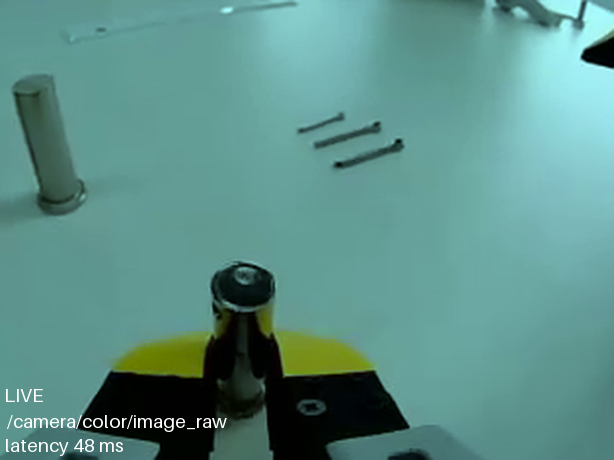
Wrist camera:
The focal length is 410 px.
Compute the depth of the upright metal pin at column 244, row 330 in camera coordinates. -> 9.1cm.
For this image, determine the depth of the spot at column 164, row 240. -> 17.1cm.
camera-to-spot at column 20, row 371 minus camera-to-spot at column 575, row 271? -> -6.9cm.
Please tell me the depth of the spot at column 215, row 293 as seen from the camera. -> 8.8cm.
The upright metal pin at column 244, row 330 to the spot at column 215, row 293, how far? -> 1.1cm.
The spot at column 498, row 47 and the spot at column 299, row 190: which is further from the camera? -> The spot at column 498, row 47.
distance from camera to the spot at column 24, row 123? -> 13.9cm.
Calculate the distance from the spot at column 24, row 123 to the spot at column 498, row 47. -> 50.7cm.
